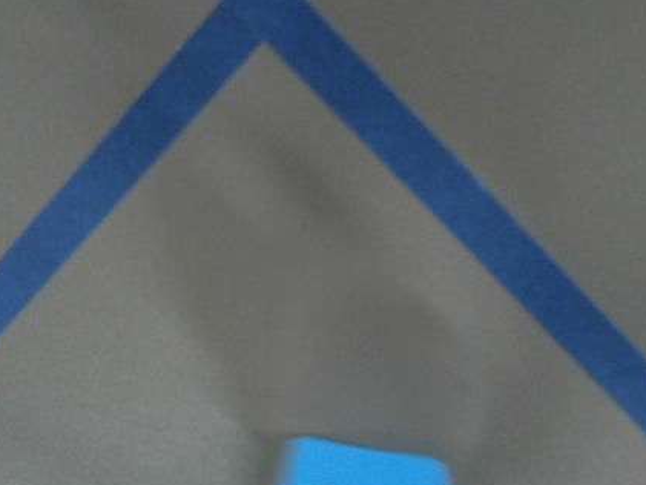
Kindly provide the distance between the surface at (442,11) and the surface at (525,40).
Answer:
approximately 1.6 cm
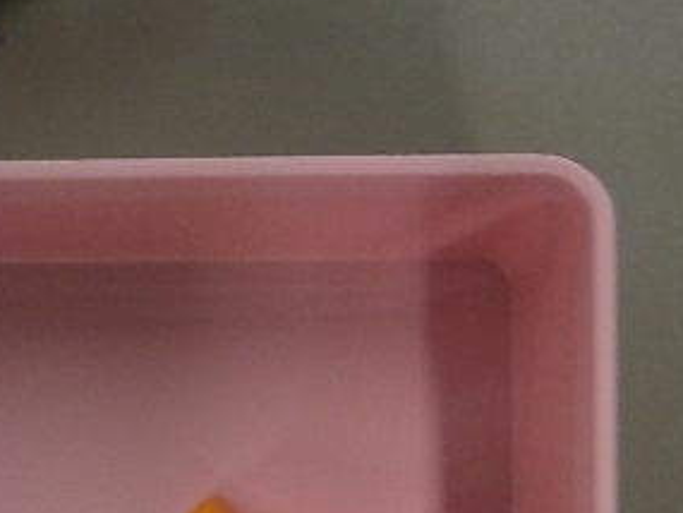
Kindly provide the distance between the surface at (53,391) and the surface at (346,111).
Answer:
approximately 12.2 cm
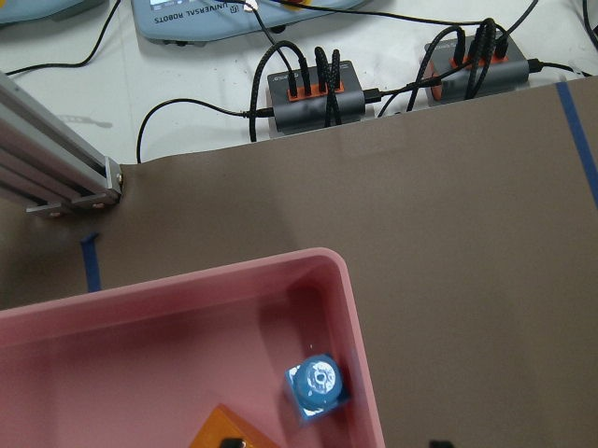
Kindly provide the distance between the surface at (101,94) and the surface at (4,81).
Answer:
approximately 29.2 cm
